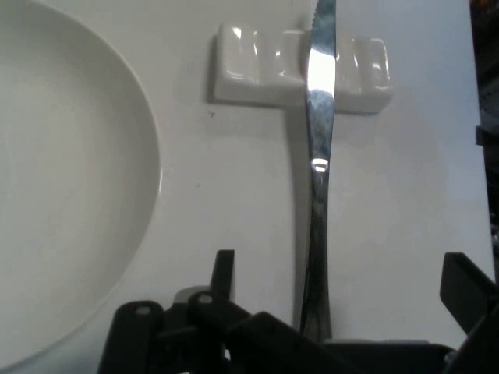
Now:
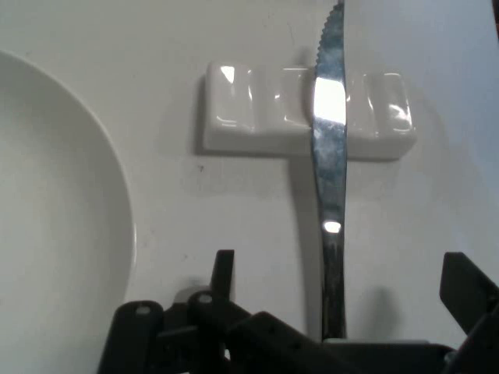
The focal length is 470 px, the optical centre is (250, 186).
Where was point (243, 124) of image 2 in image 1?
[249, 77]
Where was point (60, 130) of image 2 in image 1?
[96, 76]
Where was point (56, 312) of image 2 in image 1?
[96, 222]
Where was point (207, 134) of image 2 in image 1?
[218, 85]
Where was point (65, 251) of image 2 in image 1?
[101, 176]
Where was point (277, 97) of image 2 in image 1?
[277, 54]
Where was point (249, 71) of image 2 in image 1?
[255, 32]
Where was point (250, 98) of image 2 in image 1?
[255, 55]
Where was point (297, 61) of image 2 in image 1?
[295, 25]
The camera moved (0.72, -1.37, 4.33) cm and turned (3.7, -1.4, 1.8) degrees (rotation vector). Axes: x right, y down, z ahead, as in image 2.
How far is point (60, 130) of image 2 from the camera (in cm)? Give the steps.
Match in image 1: (96, 76)
Lens distortion: small
Corrected for the turn = (96, 76) rotated by (-3.7, 1.4, -1.8) degrees = (108, 113)
Parallax in x = 108 - 60 = 48 px
Pixels from centre = 108 - 250 = -142 px
Depth = (focal length · move right - pixels from centre · move ahead) / parallax = (470 · 0.72 - (-142) · 4.33) / 48 = (338.4 - (-614.86)) / 48 = 953.26 / 48 = 19.9 cm
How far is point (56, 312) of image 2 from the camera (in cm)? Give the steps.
Match in image 1: (96, 222)
Lens distortion: small
Corrected for the turn = (96, 222) rotated by (-3.7, 1.4, -1.8) degrees = (109, 257)
Parallax in y = 257 - 312 = -55 px
Pixels from centre = 257 - 186 = 71 px
Depth = (focal length · move down - pixels from centre · move ahead) / parallax = (470 · (-1.37) - 71 · 4.33) / (-55) = (-643.9 - 307.43) / (-55) = -951.33 / (-55) = 17.3 cm
